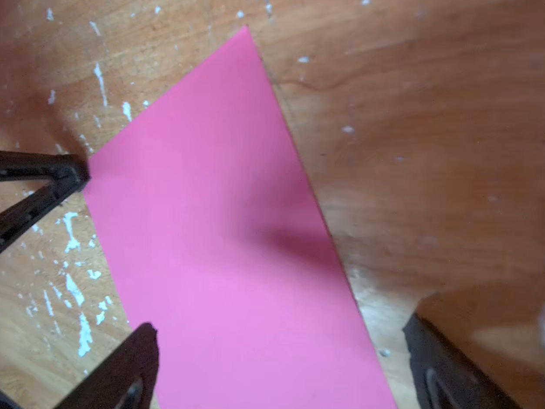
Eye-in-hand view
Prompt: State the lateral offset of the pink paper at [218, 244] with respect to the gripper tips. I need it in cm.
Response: 3.1 cm to the left

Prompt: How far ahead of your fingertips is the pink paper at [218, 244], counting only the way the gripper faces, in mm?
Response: about 43 mm

